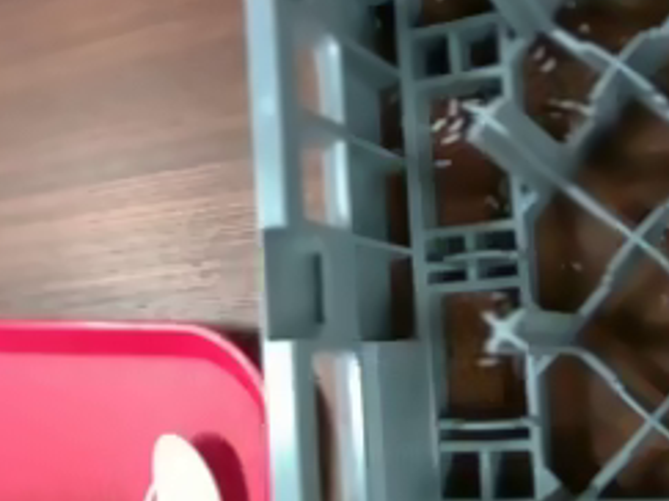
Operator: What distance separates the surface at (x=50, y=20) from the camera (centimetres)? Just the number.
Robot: 41.0
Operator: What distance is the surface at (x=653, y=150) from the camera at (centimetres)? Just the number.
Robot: 28.4
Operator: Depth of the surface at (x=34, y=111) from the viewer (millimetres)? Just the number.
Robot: 409
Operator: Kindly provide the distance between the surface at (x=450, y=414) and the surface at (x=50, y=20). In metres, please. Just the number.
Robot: 0.258
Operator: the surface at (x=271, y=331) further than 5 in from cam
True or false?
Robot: true
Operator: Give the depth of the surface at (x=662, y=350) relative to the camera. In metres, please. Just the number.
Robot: 0.275
